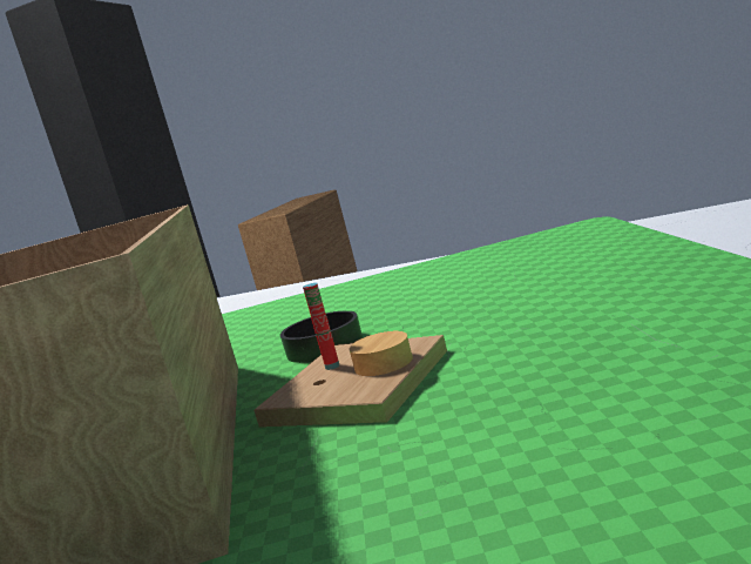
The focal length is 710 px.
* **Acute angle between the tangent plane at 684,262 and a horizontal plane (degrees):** 0°
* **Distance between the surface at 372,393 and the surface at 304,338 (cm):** 10.9 cm
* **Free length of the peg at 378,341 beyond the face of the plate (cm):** 1.2 cm
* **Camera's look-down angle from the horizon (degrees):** 12°
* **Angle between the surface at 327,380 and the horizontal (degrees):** 3°
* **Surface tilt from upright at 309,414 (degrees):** 0°
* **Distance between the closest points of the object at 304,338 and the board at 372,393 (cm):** 0.9 cm
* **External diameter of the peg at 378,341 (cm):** 3.1 cm
